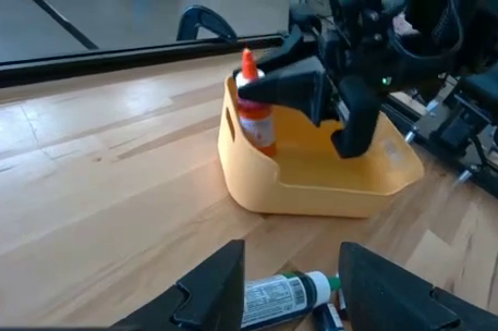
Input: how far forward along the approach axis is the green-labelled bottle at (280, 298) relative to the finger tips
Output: approximately 0.119 metres
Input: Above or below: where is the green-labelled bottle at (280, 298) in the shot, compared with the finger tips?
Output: below
